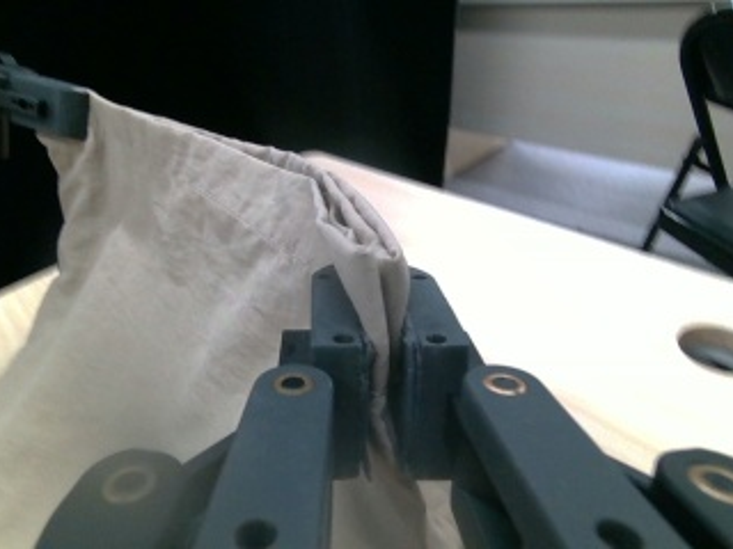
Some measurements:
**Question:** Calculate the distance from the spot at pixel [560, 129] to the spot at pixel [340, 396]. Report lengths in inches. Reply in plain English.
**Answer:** The 3D distance between the spot at pixel [560, 129] and the spot at pixel [340, 396] comes to 66.5 inches.

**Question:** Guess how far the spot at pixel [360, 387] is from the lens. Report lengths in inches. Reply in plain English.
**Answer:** Along the camera's viewing axis, the spot at pixel [360, 387] is 3.1 inches out.

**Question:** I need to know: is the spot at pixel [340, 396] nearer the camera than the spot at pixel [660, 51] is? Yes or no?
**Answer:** Yes

